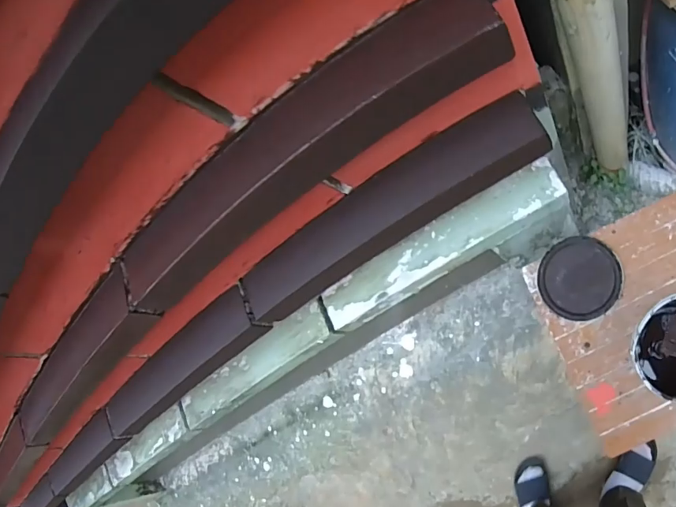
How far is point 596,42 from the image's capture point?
0.66 m

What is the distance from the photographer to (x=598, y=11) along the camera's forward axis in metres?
0.58

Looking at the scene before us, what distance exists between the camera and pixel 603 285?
2.864 feet

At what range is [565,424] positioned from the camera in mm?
1253

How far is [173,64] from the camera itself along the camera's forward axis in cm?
38.9

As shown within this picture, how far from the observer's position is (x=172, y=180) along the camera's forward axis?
0.62m

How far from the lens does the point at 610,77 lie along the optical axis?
759 mm

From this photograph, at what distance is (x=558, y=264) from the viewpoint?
3.057 feet

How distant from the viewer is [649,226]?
84.3cm
